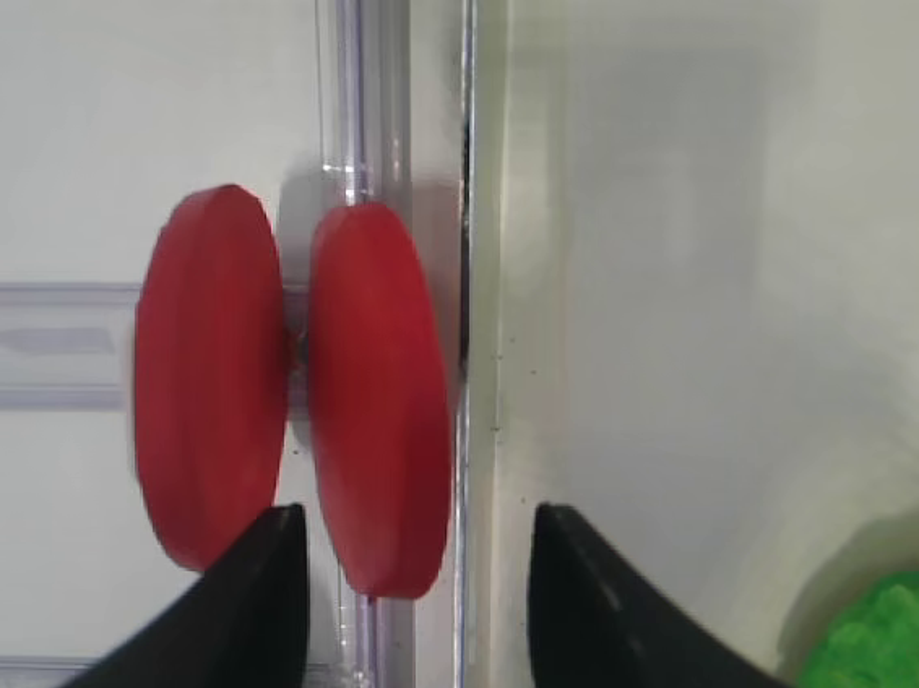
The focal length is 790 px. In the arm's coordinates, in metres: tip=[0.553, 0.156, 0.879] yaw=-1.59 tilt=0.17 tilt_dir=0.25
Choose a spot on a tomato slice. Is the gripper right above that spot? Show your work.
Tomato slice: pixel (377, 404)
Going straight down, the gripper lands at: (423, 496)
Error right in the image ≈ -0.008 m
Error up in the image ≈ 0.015 m
Image right, in the arm's axes = (cos(yaw), sin(yaw)) = (cos(-1.59), sin(-1.59)) = (-0.019, -1.000)
Image up, in the arm's axes = (-sin(yaw), cos(yaw)) = (1.000, -0.019)
Move = error right × image right + error up × image up = -0.008 × (-0.019, -1.000) + 0.015 × (1.000, -0.019) = (0.015, 0.008) m
Target = tip + move = (0.553, 0.156) + (0.015, 0.008) = (0.568, 0.164) m
Length of the move = √(0.015² + 0.008²) = 0.017 m
Lined up (within 0.02 m)? 0.017 < 0.02, so yes
